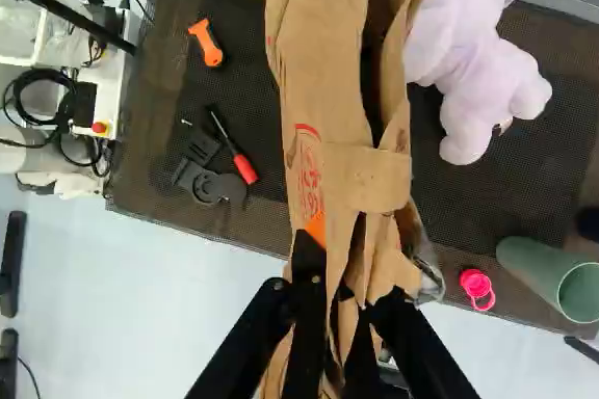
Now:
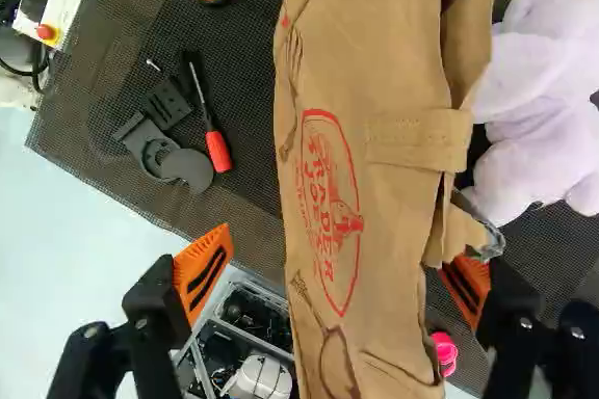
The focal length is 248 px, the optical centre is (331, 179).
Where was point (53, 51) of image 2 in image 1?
[105, 141]
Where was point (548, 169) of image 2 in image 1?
[486, 96]
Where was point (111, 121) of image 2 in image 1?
[166, 171]
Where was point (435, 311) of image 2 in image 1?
[458, 251]
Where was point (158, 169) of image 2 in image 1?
[206, 196]
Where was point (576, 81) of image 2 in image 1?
[472, 26]
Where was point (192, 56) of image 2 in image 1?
[212, 107]
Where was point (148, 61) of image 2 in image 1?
[182, 121]
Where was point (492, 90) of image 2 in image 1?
[419, 55]
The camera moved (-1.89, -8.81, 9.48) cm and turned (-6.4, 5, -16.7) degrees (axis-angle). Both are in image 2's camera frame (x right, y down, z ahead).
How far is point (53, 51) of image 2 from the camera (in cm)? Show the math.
In image 1: (105, 141)
Lens distortion: too large to triangulate
Estimated depth ~ 54.7 cm
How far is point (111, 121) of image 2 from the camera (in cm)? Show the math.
In image 1: (166, 171)
Lens distortion: small
Corrected for the turn = (166, 171) rotated by (6.4, -5, 16.7) degrees = (143, 87)
Shift in y = 87 - 121 = -34 px
Pixels from centre = 87 - 179 = -92 px
Depth = (focal length * move down - pixels from centre * move ahead) / shift = (248 * (-8.81) - (-92) * 9.48) / (-34) = (-2184.88 - (-872.16)) / (-34) = -1312.72 / (-34) = 38.6 cm
